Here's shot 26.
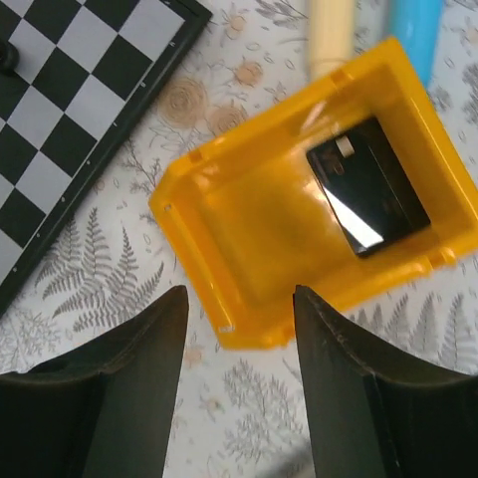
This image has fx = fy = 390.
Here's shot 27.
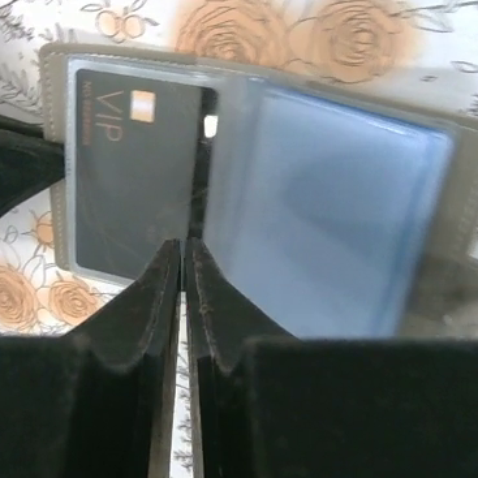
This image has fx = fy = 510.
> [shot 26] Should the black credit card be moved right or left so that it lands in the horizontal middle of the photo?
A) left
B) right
A) left
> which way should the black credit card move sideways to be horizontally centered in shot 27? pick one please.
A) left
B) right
B) right
